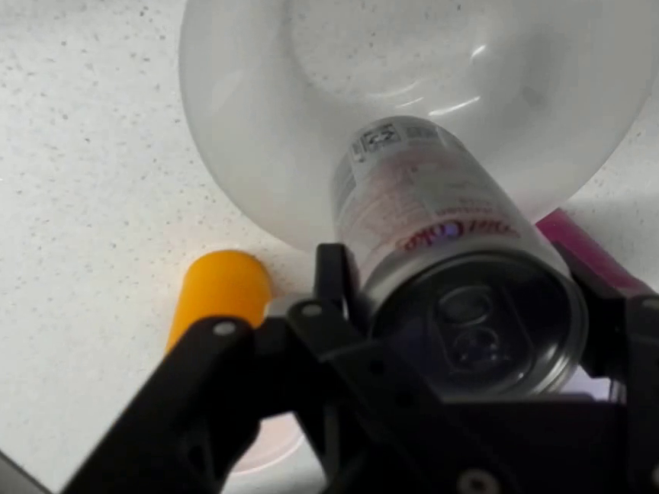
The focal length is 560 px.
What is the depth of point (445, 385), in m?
0.14
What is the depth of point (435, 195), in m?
0.15
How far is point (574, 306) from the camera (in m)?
0.13
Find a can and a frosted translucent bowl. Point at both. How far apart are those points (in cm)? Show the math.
Can: at (471, 302), depth ≈ 13.7 cm
Frosted translucent bowl: at (495, 39), depth ≈ 30.8 cm
Gap in the image plane ≈ 13.0 cm
Depth gap = 30.8 − 13.7 = 17.1 cm
Total distance = √(gap in the image plane² + depth gap²) = √(13.0² + 17.1²) = 21.5 cm
